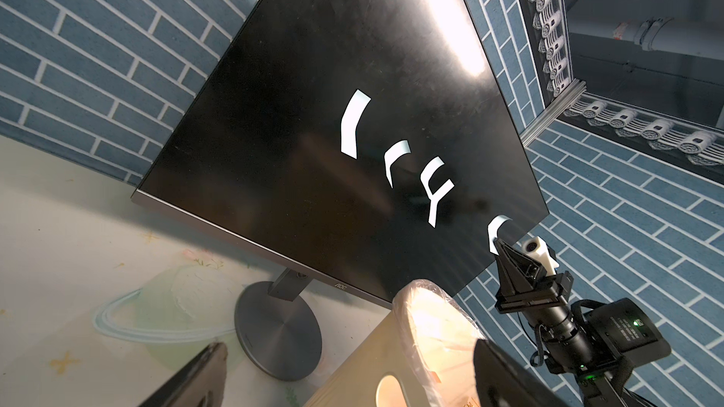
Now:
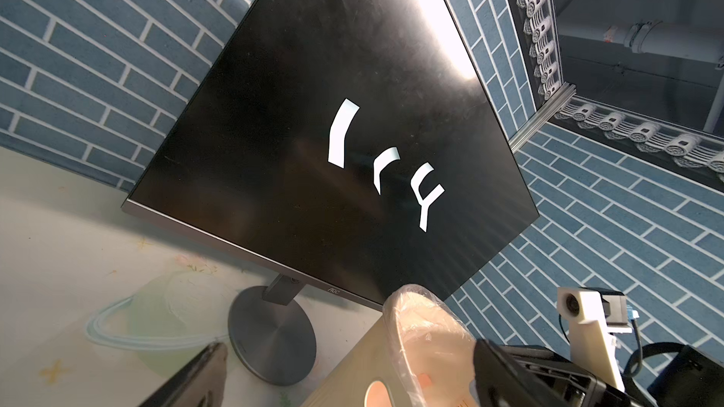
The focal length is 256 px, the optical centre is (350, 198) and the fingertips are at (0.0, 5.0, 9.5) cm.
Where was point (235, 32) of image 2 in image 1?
[247, 21]
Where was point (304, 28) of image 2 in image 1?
[317, 16]
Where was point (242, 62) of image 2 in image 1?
[253, 50]
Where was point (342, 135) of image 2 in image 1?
[353, 126]
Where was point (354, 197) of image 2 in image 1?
[363, 191]
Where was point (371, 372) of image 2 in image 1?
[382, 367]
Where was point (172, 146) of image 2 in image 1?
[182, 137]
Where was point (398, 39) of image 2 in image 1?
[412, 28]
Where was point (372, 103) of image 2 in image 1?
[384, 94]
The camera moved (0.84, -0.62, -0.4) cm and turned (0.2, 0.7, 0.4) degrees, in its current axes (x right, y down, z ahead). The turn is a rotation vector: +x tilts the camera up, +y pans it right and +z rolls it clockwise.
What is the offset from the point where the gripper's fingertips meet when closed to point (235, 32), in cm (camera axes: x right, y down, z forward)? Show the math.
Same point in image 1: (247, 21)
Lens distortion: small, but non-square pixels can throw off triangulation
Depth ≈ 21.6 cm
Right of the camera ≈ -9.7 cm
Down from the camera ≈ -13.1 cm
Offset = (right, down, depth) - fingertips = (-9.7, -13.1, 21.6) - (0.0, 5.0, 9.5) = (-9.7, -18.1, 12.1) cm
Would the fingertips close on that exact spot? no
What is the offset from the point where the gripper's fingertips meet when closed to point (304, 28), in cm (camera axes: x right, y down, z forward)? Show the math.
Same point in image 1: (317, 16)
Lens distortion: small, but non-square pixels can throw off triangulation
Depth ≈ 23.0 cm
Right of the camera ≈ -4.1 cm
Down from the camera ≈ -14.3 cm
Offset = (right, down, depth) - fingertips = (-4.1, -14.3, 23.0) - (0.0, 5.0, 9.5) = (-4.1, -19.3, 13.5) cm
Would the fingertips close on that exact spot? no
